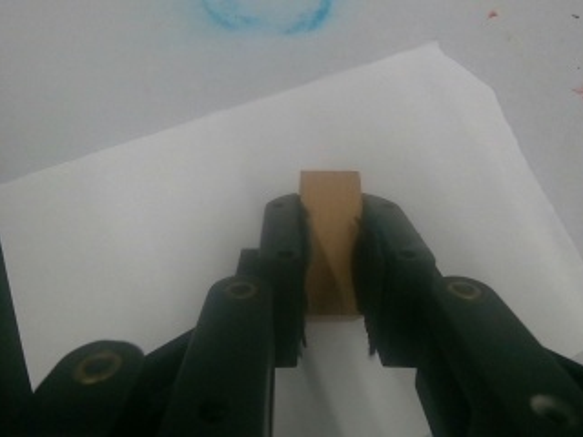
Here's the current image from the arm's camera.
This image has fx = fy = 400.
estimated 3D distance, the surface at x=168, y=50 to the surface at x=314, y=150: 6.2 cm
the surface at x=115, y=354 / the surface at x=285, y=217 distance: 4.4 cm
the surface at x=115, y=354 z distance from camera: 6.1 cm
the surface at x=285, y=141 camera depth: 12.6 cm
